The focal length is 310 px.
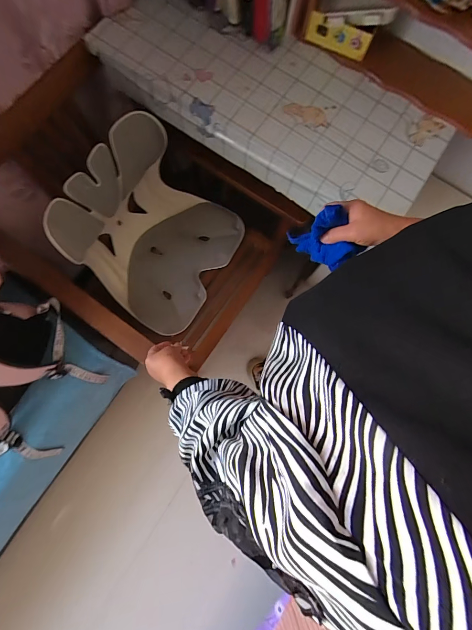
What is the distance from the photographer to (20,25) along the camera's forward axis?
60.4cm

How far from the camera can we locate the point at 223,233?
41.79 inches

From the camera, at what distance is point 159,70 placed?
699 millimetres

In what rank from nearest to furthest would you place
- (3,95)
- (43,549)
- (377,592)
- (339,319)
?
(377,592), (339,319), (3,95), (43,549)

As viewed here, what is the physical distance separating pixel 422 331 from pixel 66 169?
0.968 metres

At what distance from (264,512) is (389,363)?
0.113 metres

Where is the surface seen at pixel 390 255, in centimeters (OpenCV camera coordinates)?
(15.2, -5.8, 31.0)

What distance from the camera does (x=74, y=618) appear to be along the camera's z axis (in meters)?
1.275

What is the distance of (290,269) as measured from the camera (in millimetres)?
1334

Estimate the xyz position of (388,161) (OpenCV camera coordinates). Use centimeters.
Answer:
(33.2, -33.5, 68.4)

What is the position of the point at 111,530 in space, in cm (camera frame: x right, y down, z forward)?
(-57.1, 98.3, 142.7)

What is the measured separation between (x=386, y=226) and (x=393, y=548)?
0.396m

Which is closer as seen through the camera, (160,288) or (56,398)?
(56,398)

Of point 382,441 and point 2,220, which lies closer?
point 382,441

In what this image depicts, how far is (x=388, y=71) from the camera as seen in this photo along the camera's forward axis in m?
0.726

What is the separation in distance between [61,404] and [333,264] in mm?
769

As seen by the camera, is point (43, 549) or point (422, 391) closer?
point (422, 391)

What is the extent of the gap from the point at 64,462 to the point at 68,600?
714mm

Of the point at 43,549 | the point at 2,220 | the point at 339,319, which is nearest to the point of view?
the point at 339,319

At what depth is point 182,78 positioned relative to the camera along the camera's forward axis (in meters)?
0.712

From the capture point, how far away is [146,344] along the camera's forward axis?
2.681 feet

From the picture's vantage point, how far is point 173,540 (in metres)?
1.508

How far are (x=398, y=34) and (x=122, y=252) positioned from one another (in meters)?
0.939
